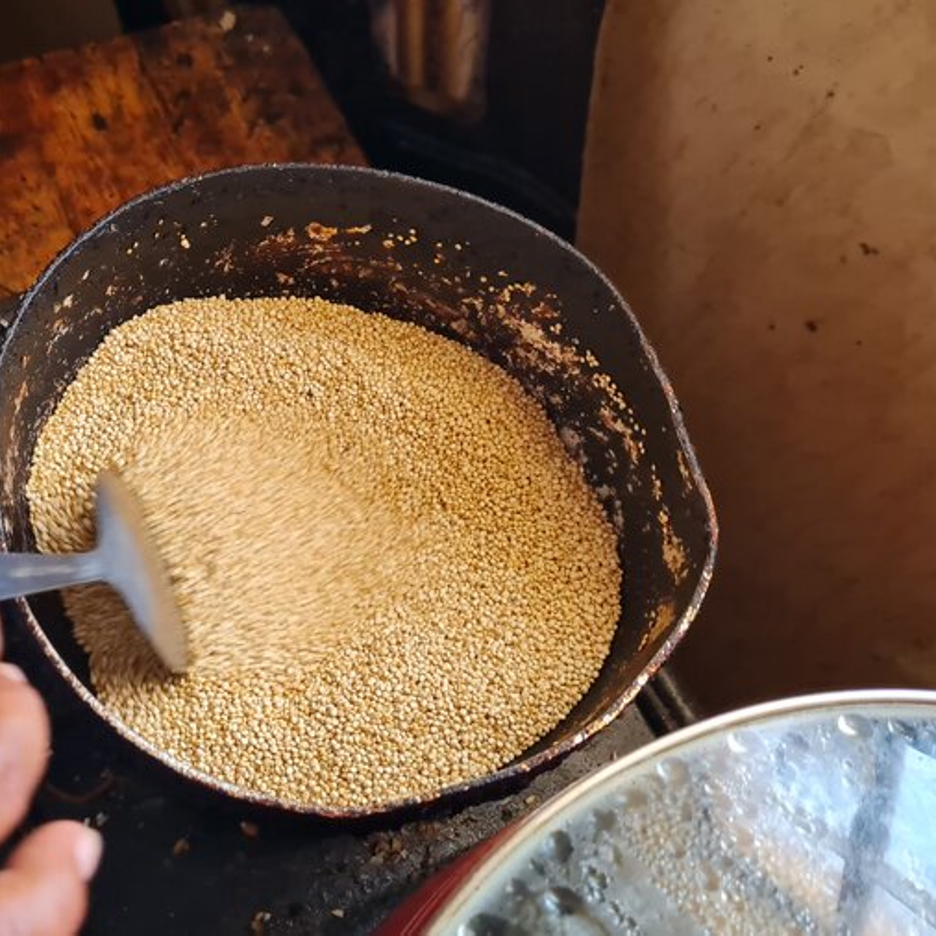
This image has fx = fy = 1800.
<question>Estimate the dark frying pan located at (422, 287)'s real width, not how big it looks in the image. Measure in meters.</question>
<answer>roughly 0.185 m</answer>
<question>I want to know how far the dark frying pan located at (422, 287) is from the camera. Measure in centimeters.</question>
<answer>roughly 50.8 cm</answer>
